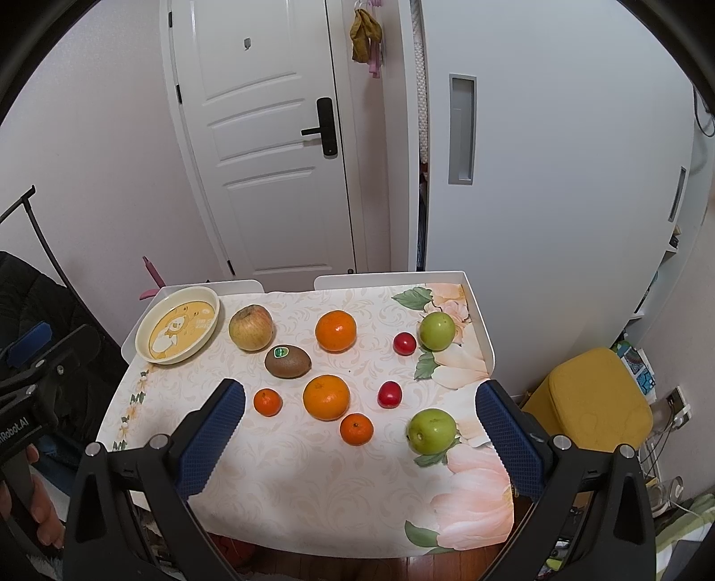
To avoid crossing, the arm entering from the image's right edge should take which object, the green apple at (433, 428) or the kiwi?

the green apple

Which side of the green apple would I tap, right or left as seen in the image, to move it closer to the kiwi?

right

